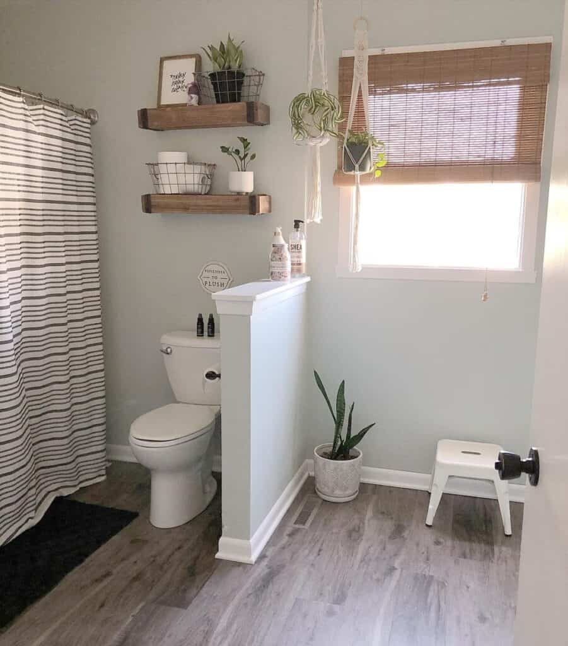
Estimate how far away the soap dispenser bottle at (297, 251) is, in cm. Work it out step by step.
Edges: (295, 219), (299, 276)
Real span ≈ 27.7 cm
Apparent span = √((299 − 295)² + (276 − 219)²) = 57 px
Focal length ≈ 600 px
Distance from the camera = focal length × real span / apparent span = 600 × 27.7 / 57 = 291.6 cm
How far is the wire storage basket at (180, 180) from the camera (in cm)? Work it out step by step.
Edges: (149, 175), (213, 175)
Real span ≈ 31.1 cm
Apparent span = 213 − 149 = 64 px
Distance from the camera = focal length × real span / apparent span = 600 × 31.1 / 64 = 291.6 cm
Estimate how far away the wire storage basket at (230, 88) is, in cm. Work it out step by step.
Edges: (196, 84), (264, 79)
Real span ≈ 32.5 cm
Apparent span = √((264 − 196)² + (84 − 79)²) = 68 px
Distance from the camera = focal length × real span / apparent span = 600 × 32.5 / 68 = 286.8 cm
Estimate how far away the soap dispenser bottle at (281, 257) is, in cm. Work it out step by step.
Edges: (280, 227), (280, 281)
Real span ≈ 24.0 cm
Apparent span = 281 − 227 = 54 px
Distance from the camera = focal length × real span / apparent span = 600 × 24.0 / 54 = 266.7 cm
